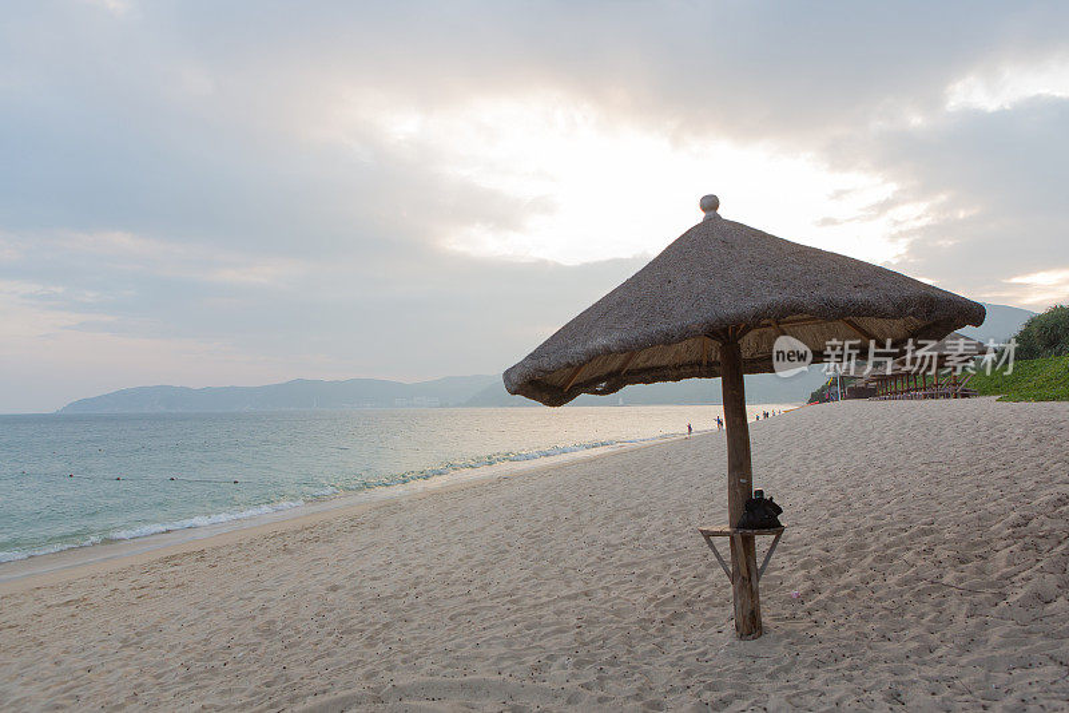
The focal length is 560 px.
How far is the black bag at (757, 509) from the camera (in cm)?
371.5
